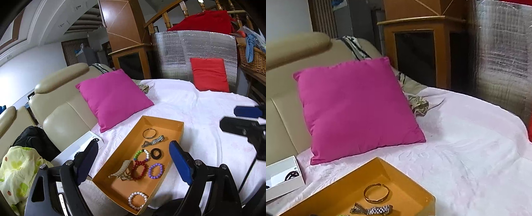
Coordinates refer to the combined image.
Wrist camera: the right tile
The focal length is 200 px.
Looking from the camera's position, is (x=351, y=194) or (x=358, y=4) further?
(x=358, y=4)

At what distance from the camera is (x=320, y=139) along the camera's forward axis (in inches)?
22.90

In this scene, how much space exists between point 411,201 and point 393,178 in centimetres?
7.4

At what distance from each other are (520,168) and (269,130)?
33.26 inches

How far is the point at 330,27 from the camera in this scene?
4413mm

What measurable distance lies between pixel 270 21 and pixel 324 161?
418.5cm

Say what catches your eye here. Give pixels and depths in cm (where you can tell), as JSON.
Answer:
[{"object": "white bed", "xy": [497, 184], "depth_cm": 45.3}, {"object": "orange tray", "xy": [419, 188], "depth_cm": 37.5}, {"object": "gold bangle", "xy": [376, 192]}, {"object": "pink cushion", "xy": [358, 109], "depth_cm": 63.0}]

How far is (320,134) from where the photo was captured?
58.3 centimetres

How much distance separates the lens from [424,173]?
513mm

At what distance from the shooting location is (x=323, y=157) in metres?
0.586

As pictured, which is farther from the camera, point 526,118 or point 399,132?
point 526,118

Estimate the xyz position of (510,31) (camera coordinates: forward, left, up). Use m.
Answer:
(0.882, -0.583, 0.444)

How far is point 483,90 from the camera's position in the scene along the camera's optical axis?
44.22 inches

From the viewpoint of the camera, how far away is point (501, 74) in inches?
40.10

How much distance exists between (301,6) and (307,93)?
14.051 ft

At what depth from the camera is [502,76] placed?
1.015 m

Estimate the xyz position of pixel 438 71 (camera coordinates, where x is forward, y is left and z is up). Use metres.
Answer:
(1.060, -0.212, 0.204)

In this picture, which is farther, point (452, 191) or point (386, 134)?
point (386, 134)
